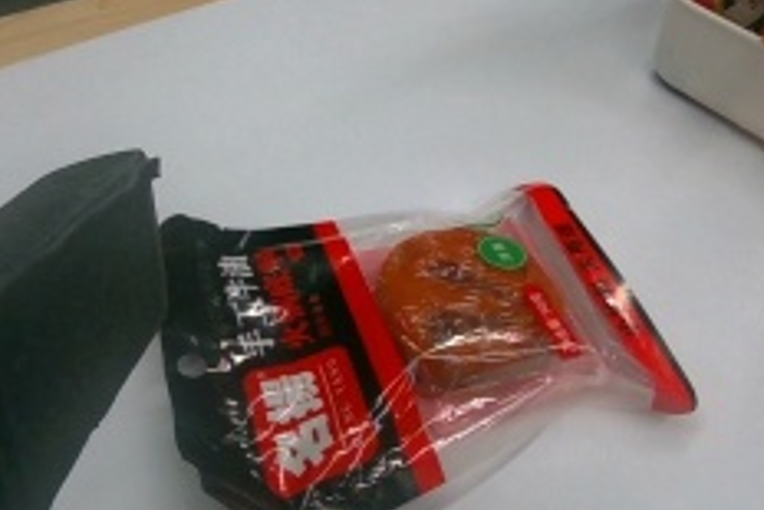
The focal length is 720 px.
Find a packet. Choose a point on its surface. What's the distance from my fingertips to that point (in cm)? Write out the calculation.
Where the fingertips would meet: at (459, 193), depth ≈ 10.8 cm
Packet: at (367, 333), depth ≈ 21.9 cm
Ahead = object depth - fingertip depth = 21.9 - 10.8 = 11.1 cm
Right of the fingertips ≈ -2.3 cm
Down from the fingertips ≈ 3.8 cm
Distance = sqrt(ahead^2 + right^2 + down^2) = sqrt(11.1^2 + (-2.3)^2 + 3.8^2) = 12.0 cm
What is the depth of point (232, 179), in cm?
28.8
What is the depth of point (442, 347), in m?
0.213
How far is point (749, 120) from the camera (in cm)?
33.7
